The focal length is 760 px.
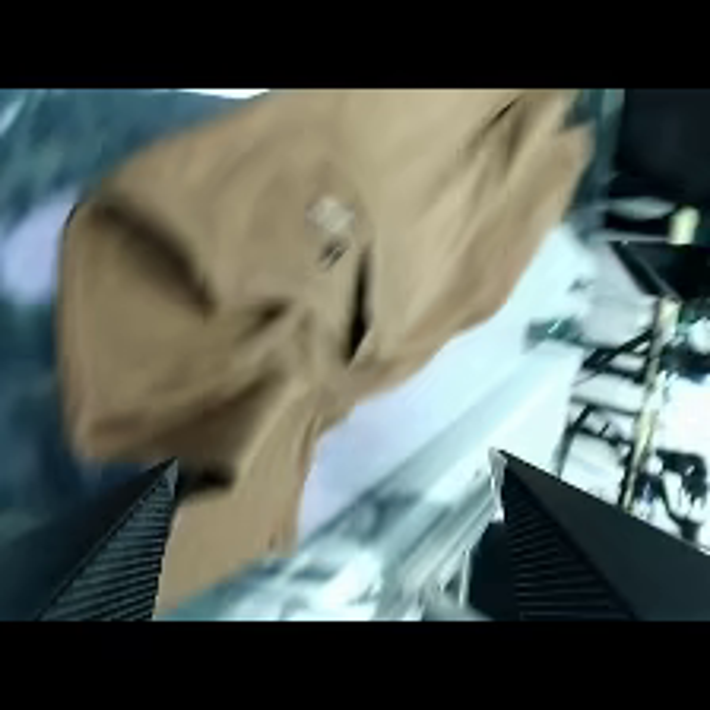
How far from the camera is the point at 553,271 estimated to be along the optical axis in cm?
100.4

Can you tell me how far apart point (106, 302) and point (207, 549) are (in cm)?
15.3

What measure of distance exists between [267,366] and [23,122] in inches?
7.01

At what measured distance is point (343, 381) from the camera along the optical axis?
1.647 feet

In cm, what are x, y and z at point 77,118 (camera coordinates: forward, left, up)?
(27.3, 9.1, 8.9)

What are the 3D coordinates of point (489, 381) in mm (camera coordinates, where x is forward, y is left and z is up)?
(876, -183, -17)

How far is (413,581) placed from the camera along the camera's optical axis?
71.2 centimetres

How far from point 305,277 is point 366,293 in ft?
0.271

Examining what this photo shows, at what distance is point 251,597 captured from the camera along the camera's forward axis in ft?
1.504

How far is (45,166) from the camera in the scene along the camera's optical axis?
26.4 centimetres

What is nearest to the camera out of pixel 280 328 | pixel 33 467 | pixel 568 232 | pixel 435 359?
pixel 33 467

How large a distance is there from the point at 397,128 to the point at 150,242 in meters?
0.236

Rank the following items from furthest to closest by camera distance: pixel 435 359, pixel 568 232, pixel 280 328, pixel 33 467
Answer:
pixel 568 232 → pixel 435 359 → pixel 280 328 → pixel 33 467

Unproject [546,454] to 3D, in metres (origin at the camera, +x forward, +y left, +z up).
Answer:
(1.219, -0.346, -0.140)

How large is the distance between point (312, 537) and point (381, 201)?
22.9 cm

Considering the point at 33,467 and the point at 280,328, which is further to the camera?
the point at 280,328

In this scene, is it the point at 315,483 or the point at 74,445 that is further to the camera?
the point at 315,483

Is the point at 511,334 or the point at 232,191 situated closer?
the point at 232,191

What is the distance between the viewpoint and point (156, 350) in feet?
1.057

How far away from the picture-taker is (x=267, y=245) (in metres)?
0.383

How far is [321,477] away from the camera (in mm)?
516

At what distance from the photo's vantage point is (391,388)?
0.587 m

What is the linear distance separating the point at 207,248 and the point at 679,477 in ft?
9.911
